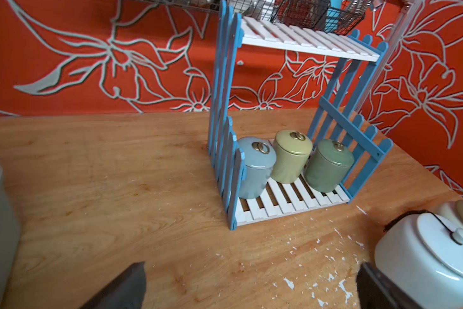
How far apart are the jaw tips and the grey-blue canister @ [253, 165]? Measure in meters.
~0.267 meters.
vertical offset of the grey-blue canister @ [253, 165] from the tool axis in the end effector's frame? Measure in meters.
0.095 meters down.
